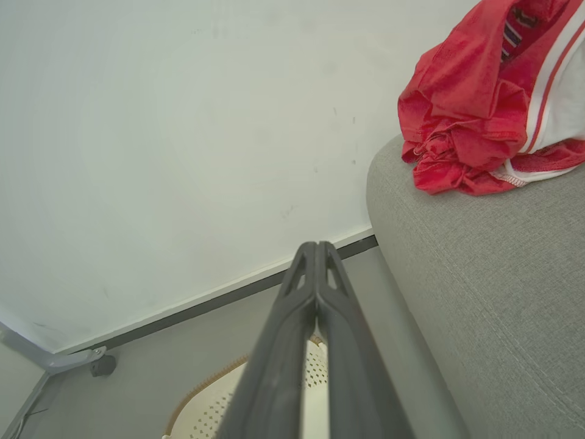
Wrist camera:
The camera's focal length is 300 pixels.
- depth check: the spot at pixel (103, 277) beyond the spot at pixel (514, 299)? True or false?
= true
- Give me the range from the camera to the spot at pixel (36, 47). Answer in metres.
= 0.574
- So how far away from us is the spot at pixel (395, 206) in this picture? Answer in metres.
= 0.397
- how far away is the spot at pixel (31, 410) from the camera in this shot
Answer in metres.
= 0.828
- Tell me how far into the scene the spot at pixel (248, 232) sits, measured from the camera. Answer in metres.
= 0.767
